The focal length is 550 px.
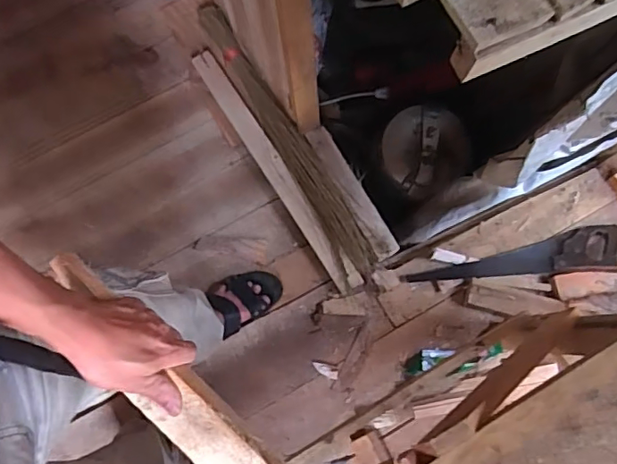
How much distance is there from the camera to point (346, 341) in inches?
47.02

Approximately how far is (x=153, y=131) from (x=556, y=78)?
939 mm

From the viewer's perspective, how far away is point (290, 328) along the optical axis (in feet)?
3.987

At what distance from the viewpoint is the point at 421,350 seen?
3.849 ft

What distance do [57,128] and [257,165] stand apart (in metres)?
0.538

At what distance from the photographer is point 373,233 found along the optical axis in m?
1.217

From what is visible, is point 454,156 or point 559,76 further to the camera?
point 454,156

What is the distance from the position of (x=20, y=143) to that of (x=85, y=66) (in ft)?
0.857

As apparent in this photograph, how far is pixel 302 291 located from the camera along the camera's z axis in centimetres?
123.6

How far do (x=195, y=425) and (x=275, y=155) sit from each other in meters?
0.848

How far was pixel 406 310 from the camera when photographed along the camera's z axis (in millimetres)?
1202

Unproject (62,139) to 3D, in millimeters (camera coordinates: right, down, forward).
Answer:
(-620, -231, 1384)

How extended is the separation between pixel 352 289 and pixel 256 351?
0.250m

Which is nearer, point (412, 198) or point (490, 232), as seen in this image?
point (490, 232)

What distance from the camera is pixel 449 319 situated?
1.183 m

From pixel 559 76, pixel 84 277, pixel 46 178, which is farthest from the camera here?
pixel 46 178

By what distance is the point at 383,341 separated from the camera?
46.80 inches

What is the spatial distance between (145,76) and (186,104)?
147 mm

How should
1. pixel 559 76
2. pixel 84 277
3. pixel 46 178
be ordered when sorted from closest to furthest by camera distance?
pixel 84 277
pixel 559 76
pixel 46 178

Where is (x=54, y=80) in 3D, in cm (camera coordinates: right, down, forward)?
(-67.1, -39.9, 145.6)

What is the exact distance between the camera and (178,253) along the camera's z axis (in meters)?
1.272

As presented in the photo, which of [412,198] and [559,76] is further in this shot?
[412,198]

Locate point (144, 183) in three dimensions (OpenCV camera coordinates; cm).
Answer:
(-40.1, -11.8, 134.2)
